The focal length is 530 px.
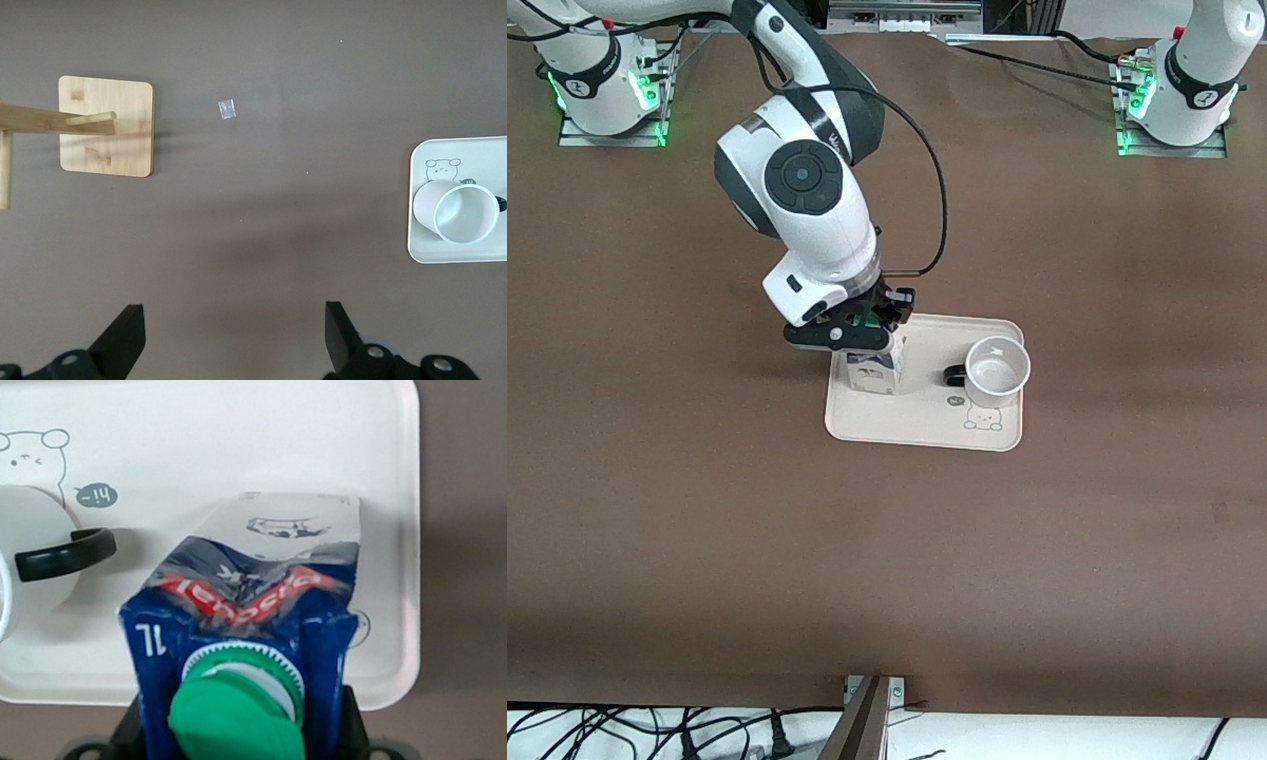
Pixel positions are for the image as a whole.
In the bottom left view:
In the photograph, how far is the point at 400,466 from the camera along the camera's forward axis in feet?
0.99

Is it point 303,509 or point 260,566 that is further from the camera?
point 303,509

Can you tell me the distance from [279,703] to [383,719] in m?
0.24

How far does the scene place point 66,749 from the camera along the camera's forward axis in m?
0.13

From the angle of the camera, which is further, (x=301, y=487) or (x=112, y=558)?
(x=112, y=558)

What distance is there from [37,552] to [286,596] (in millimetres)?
189

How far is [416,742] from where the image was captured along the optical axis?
0.35 metres

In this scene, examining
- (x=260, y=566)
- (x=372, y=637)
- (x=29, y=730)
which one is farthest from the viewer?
(x=29, y=730)

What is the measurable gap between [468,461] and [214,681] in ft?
0.77

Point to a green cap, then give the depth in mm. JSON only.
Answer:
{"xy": [241, 716], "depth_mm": 127}

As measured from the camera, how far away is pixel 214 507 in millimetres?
333

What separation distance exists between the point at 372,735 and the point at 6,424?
315 millimetres

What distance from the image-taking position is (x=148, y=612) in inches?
5.44

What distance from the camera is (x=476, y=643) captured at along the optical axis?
325 millimetres

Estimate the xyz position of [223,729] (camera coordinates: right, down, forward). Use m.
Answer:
(-0.007, 0.037, 0.130)

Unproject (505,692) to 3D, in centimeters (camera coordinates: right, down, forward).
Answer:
(15.8, 7.7, 33.0)

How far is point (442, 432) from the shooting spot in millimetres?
297

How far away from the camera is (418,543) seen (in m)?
0.31
